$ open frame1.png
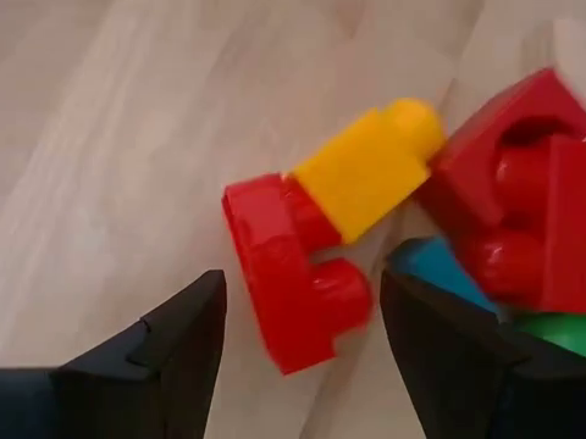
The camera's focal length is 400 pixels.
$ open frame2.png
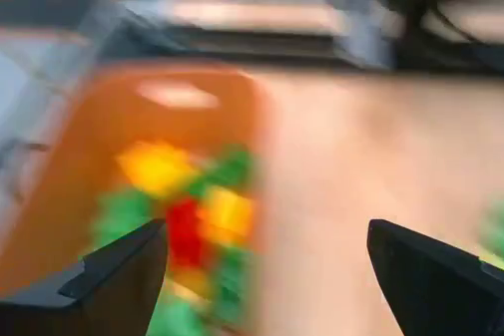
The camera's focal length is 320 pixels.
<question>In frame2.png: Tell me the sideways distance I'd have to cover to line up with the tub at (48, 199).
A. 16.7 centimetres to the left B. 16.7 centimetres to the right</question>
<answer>A</answer>
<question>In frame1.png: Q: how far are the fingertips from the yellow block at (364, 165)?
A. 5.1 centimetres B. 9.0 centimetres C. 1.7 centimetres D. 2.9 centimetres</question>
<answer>A</answer>
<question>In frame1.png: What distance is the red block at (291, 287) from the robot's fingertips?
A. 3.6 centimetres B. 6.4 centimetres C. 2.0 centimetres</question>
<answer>C</answer>
